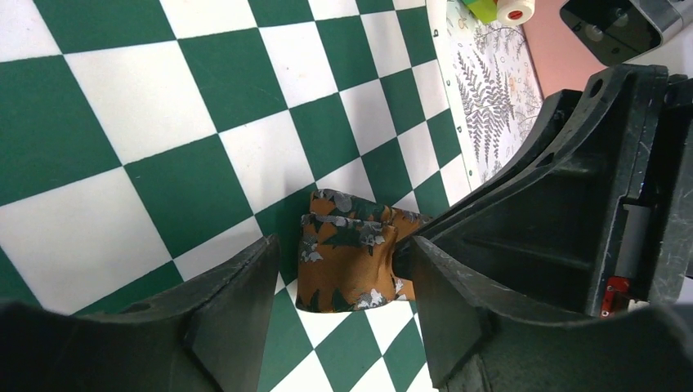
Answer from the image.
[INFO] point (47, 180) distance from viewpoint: 10.4 centimeters
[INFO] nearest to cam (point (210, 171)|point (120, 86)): point (120, 86)
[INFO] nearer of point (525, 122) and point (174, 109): point (174, 109)
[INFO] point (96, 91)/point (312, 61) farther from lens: point (312, 61)
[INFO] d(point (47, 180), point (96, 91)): 3.2 centimeters
